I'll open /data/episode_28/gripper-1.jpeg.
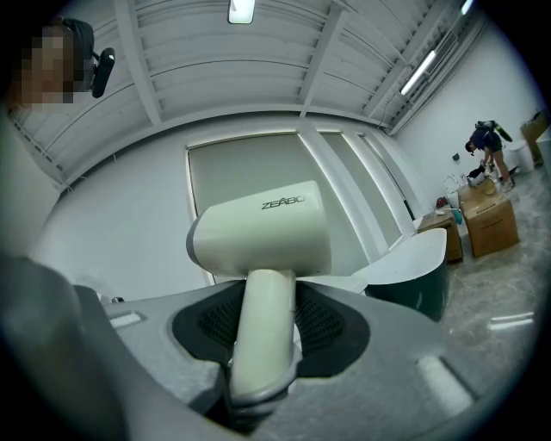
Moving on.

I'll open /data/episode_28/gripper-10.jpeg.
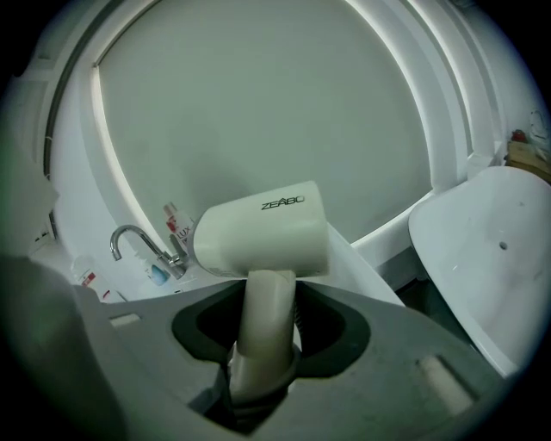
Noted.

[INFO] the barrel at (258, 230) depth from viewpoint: 82 mm
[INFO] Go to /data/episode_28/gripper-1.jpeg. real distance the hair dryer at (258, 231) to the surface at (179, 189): 1235 mm
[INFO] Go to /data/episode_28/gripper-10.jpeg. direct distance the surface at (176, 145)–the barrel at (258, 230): 579 mm
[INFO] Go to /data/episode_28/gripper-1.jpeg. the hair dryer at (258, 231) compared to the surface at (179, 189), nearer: the hair dryer at (258, 231)
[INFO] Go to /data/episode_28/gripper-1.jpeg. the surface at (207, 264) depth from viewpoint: 104 mm
